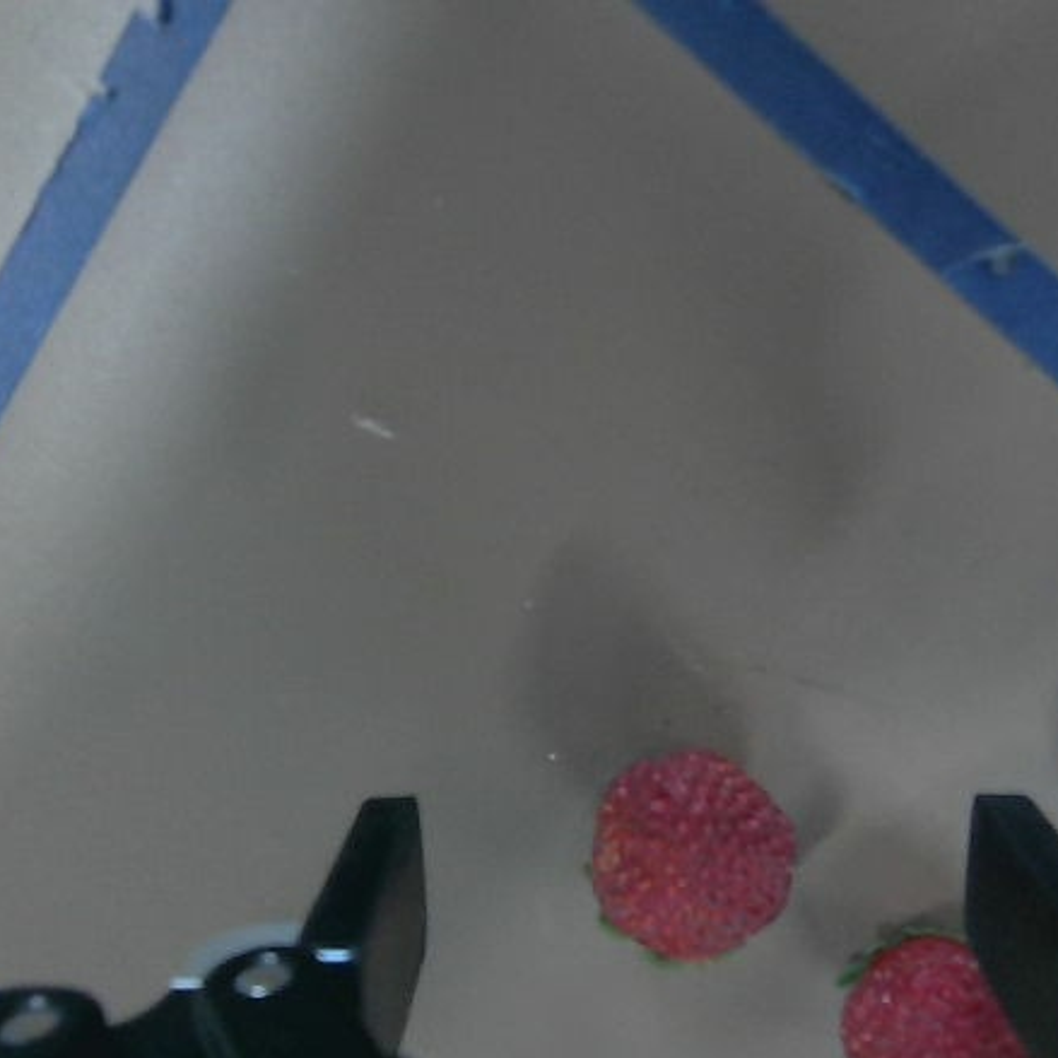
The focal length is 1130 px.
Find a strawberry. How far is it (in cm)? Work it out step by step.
Position in the image: (692, 844)
Opposite edges: (675, 960), (710, 753)
Apparent size = √((710 − 675)² + (960 − 753)²) = 210 px
Physical size ≈ 3.1 cm
Distance from the camera = focal length × physical size / apparent size = 1130 × 3.1 / 210 = 16.7 cm
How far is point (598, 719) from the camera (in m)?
0.184
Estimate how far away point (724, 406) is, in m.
0.158
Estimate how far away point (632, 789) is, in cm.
17.0
